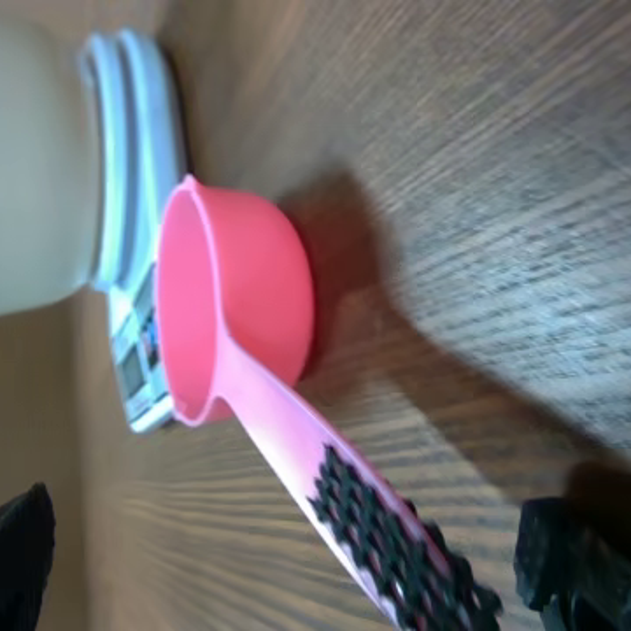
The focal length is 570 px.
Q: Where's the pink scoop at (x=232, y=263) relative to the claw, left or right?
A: left
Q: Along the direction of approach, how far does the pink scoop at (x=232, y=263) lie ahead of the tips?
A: 68 millimeters
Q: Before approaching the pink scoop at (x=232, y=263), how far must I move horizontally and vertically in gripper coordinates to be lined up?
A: left: 18 millimeters, up: 22 millimeters
